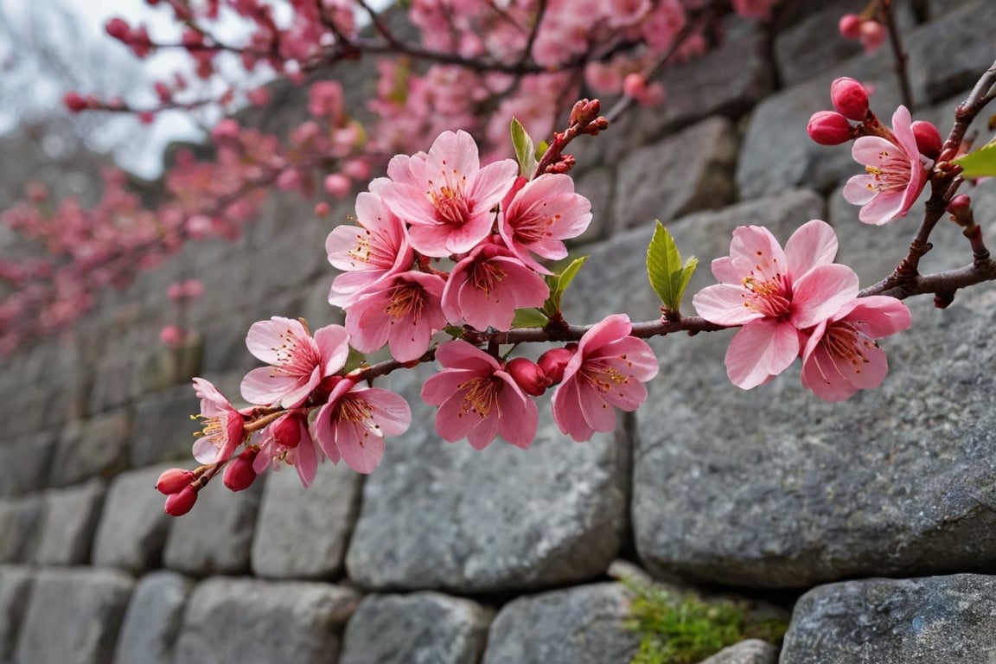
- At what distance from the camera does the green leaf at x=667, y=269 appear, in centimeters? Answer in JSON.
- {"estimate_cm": 22.2}
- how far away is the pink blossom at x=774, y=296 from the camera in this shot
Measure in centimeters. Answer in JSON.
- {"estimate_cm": 21.1}
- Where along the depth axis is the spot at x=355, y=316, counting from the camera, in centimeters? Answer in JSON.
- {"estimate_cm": 21.1}
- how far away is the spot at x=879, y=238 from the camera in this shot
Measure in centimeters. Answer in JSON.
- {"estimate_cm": 31.4}
